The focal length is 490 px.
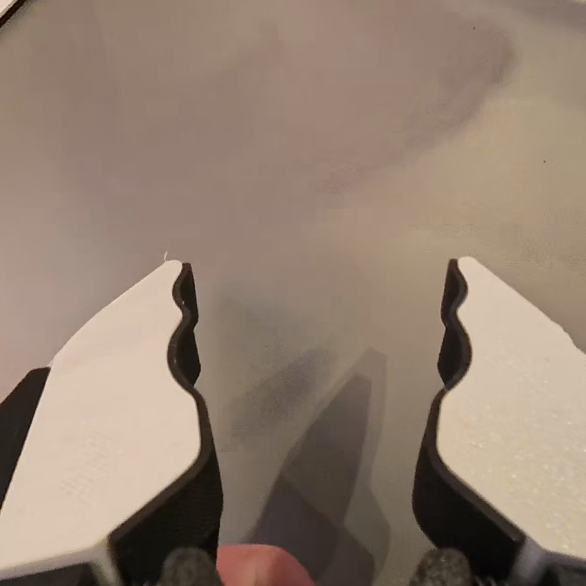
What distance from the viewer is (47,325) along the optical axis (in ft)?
0.532

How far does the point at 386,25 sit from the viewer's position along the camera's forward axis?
0.636ft

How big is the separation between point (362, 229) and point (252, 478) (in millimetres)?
92

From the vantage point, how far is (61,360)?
9.2cm

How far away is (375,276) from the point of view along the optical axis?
0.171 metres

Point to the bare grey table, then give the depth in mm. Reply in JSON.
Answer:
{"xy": [305, 96], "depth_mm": 185}

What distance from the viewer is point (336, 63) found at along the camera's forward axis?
0.189 metres

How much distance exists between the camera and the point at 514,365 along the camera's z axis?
8.6cm

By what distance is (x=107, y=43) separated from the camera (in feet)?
0.608

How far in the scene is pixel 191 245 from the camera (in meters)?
0.171

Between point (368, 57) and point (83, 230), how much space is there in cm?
12.4

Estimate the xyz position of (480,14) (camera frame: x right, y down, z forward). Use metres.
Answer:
(0.078, -0.115, 0.197)

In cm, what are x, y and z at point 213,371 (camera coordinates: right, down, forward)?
(-2.5, 2.5, 16.1)
